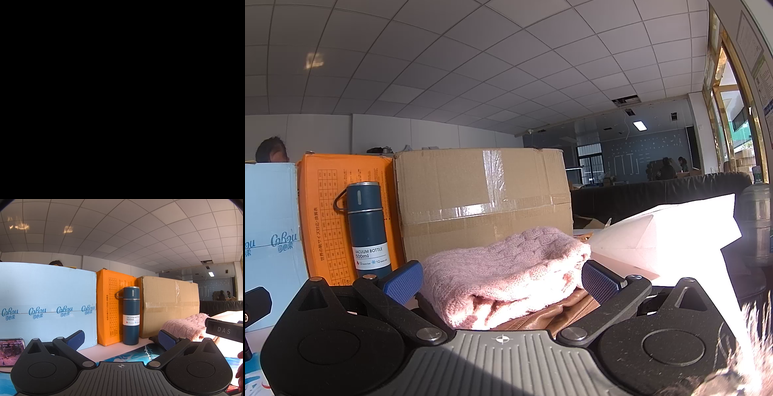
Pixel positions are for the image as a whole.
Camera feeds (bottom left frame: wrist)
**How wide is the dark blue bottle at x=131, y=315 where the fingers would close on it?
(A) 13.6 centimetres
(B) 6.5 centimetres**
B

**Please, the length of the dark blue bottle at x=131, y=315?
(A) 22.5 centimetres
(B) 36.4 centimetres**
A

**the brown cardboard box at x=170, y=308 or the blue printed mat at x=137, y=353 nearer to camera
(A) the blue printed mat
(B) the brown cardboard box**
A

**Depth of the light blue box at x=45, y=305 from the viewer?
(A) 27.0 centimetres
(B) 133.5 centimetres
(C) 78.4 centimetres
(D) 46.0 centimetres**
A

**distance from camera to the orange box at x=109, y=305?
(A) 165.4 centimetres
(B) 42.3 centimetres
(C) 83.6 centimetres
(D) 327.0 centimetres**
B

